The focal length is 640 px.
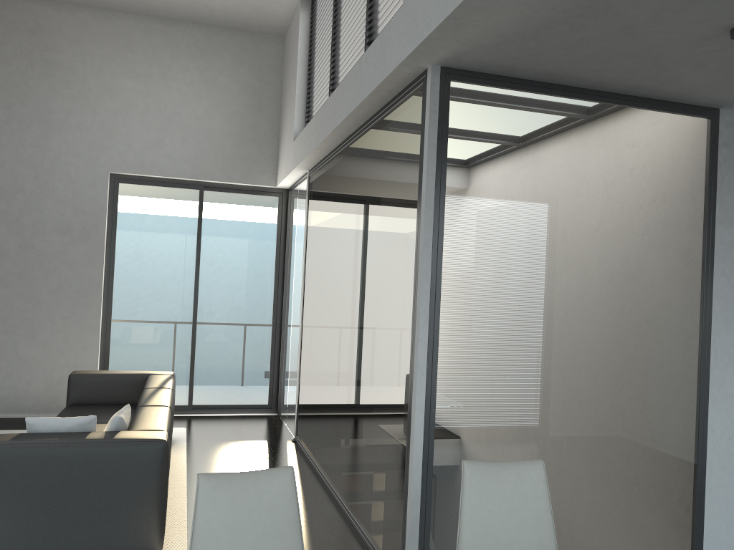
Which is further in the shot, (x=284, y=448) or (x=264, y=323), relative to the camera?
(x=264, y=323)

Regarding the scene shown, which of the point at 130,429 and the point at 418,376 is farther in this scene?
the point at 130,429

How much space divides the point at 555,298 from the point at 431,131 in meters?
1.11

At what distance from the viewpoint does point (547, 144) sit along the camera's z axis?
3.39 m

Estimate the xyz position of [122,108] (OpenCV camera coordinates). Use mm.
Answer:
(-2713, -1853, 7067)

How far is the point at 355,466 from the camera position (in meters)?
4.19

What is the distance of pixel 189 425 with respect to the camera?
6760mm

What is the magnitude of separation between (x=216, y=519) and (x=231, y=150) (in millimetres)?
5989

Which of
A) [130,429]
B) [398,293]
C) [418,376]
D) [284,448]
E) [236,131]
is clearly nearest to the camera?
[418,376]

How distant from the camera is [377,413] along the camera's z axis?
3.78 m

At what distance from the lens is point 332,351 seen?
4.97m

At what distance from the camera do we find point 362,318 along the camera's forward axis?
421 cm

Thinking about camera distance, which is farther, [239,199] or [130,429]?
[239,199]

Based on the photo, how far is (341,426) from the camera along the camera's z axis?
15.1 ft

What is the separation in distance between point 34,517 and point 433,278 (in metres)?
2.43

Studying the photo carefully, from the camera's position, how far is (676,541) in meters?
3.60

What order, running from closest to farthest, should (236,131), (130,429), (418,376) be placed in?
(418,376) < (130,429) < (236,131)

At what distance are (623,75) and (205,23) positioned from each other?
216 inches

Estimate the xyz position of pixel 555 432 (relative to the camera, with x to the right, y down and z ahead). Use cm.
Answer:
(101, 84, 339)

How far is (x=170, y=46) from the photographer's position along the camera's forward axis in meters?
7.21

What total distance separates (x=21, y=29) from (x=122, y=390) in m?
4.08

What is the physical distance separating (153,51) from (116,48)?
392mm

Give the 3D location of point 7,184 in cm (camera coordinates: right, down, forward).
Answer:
(-382, -96, 675)
